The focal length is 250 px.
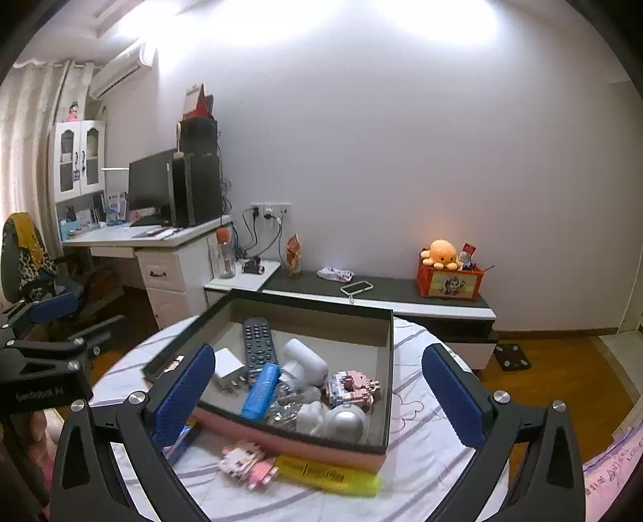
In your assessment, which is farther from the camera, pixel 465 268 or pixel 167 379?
pixel 465 268

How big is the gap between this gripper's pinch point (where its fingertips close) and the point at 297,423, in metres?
0.123

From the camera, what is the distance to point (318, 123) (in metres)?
1.109

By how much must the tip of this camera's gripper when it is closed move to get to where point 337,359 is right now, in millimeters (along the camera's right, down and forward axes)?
(28, 83, 207)

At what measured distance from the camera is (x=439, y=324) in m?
1.002

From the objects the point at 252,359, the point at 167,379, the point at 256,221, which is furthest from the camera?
the point at 256,221

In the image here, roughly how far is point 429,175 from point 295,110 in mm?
781

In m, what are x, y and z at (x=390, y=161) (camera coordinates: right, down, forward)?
(0.371, -0.574, 1.121)

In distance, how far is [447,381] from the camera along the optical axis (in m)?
0.082

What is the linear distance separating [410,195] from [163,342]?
48.02 inches

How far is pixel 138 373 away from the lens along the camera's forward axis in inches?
10.83

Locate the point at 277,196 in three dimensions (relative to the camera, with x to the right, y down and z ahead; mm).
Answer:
(-212, -430, 1305)

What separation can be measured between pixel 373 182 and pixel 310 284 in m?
0.619

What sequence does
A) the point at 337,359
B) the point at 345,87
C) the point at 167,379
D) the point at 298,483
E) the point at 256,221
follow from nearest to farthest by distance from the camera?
the point at 167,379 → the point at 298,483 → the point at 337,359 → the point at 345,87 → the point at 256,221

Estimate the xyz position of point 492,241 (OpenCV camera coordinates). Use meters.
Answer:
(1.005, -0.195, 1.149)

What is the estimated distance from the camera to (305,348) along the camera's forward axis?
283 mm

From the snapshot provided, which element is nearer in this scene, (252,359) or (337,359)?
(252,359)

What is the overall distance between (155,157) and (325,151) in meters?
1.048

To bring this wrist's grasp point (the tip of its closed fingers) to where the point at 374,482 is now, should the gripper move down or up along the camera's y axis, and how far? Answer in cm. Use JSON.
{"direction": "down", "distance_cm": 14.7}

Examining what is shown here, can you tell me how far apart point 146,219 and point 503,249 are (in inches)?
89.27

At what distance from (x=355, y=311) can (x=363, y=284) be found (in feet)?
2.994

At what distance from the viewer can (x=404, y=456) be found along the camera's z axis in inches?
7.50

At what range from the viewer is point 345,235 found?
4.325 feet

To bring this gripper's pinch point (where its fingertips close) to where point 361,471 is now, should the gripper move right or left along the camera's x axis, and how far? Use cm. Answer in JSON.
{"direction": "right", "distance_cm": 4.0}

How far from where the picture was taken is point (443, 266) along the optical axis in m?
1.057

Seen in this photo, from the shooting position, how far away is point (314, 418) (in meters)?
0.197

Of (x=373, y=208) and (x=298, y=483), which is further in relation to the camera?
(x=373, y=208)
